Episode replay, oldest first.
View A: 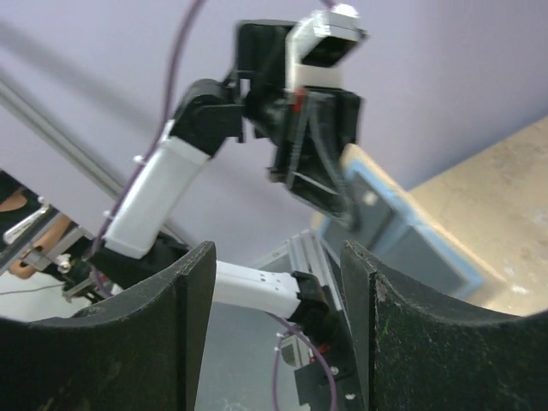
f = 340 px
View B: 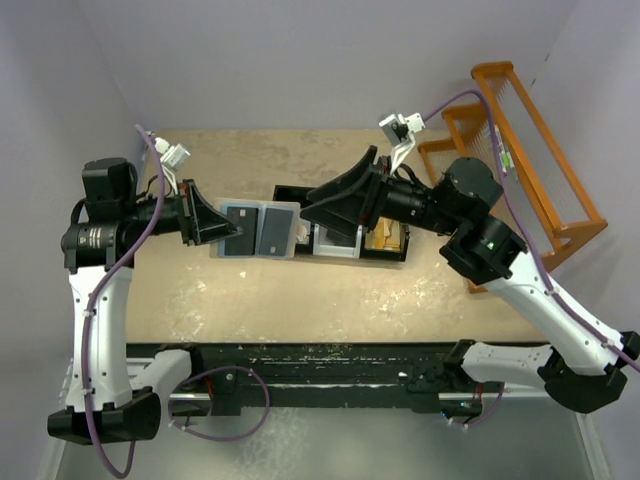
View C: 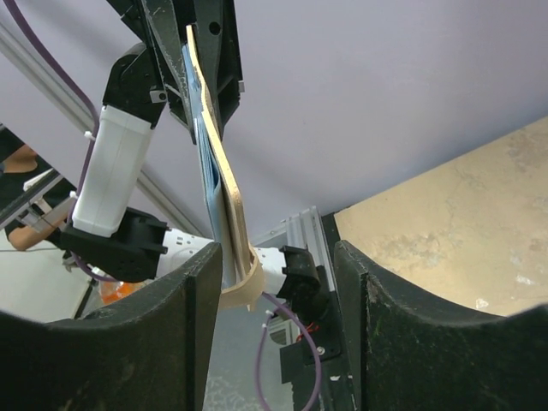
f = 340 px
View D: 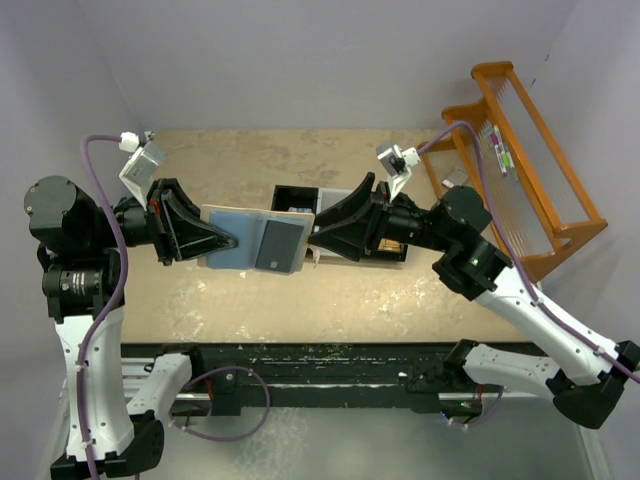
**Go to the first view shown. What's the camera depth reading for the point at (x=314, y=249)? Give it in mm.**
843 mm.

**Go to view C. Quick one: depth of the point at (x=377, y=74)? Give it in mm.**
652 mm.

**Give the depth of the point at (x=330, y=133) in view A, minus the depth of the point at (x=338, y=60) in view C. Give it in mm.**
-335 mm.

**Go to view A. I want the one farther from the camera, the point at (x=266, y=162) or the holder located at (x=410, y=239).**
The point at (x=266, y=162).

